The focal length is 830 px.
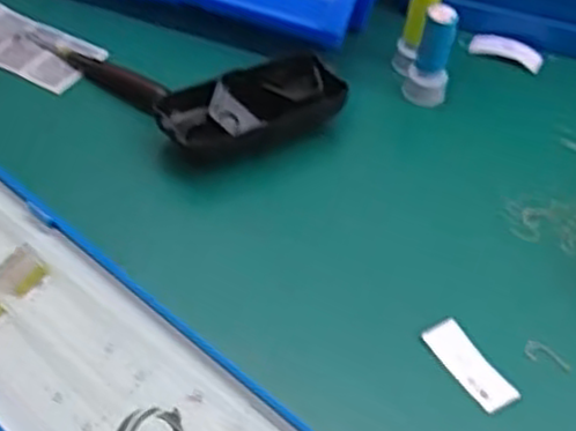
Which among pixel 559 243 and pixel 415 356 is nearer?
pixel 415 356

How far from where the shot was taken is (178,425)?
0.34 m

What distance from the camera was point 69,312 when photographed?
0.37 m

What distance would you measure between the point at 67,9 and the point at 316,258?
13.00 inches

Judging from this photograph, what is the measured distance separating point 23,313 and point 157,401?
8.1cm

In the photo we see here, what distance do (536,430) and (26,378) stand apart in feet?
0.74

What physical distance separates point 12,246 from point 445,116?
0.929 feet

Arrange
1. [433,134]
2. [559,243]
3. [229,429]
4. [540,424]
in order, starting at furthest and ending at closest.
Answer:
[433,134], [559,243], [540,424], [229,429]

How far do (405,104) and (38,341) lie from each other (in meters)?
0.29

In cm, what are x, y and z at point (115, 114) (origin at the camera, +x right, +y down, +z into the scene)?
(-11.0, -6.4, 51.8)

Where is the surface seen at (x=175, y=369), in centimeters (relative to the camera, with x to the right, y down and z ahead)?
(-4.8, 6.5, 35.0)

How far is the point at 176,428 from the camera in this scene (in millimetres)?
336

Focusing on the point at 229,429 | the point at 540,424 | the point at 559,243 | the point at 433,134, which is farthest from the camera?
the point at 433,134

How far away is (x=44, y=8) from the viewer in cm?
63.3

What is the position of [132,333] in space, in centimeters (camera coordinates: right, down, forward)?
(-6.8, 5.2, 36.1)

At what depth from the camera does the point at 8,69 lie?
0.54 meters

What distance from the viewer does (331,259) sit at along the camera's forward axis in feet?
1.47

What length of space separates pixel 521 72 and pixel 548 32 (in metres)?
0.03

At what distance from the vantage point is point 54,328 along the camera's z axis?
367 millimetres

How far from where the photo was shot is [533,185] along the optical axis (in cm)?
49.9

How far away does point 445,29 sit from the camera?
51.5 cm

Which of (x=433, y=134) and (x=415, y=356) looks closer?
(x=415, y=356)
